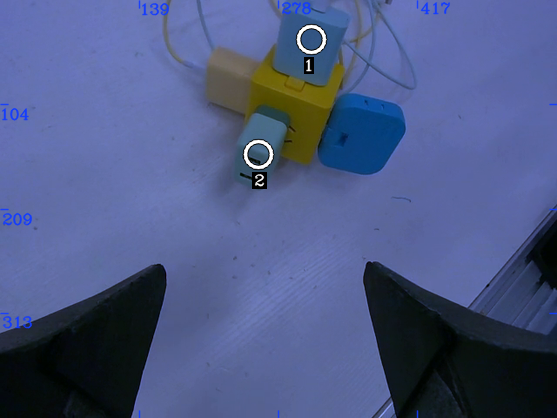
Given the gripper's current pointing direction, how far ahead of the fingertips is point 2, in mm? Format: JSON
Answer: {"answer_mm": 91}
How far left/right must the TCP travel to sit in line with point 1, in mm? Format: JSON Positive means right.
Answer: {"right_mm": 26}
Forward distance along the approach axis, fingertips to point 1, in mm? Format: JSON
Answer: {"answer_mm": 146}
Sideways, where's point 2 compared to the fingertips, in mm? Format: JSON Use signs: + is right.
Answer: {"right_mm": -7}
